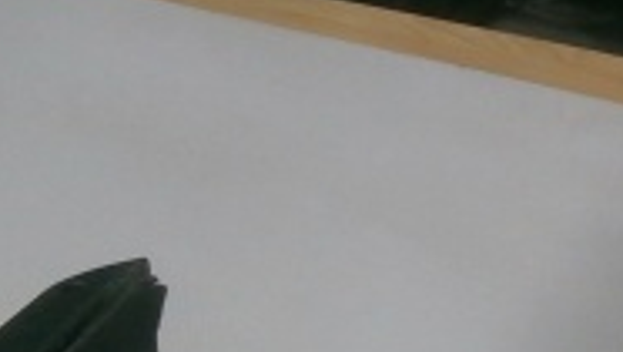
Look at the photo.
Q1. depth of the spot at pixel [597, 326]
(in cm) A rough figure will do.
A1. 26 cm

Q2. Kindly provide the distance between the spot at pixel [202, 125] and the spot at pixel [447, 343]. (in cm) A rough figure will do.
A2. 21 cm

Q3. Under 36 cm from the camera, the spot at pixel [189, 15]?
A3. No

